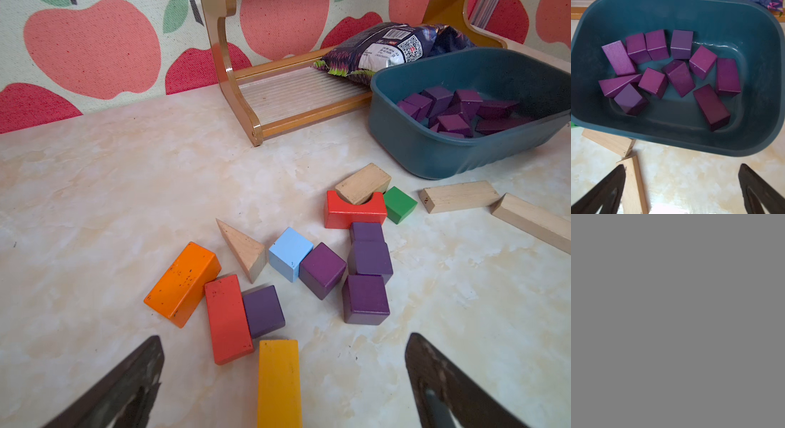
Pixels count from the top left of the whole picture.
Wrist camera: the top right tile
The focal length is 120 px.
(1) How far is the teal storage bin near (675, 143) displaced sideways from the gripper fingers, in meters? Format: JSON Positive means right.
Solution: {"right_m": -0.006}
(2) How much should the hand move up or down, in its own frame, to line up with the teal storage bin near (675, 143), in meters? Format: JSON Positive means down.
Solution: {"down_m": -0.002}
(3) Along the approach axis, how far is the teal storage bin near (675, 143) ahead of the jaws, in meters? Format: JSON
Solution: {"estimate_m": 0.026}
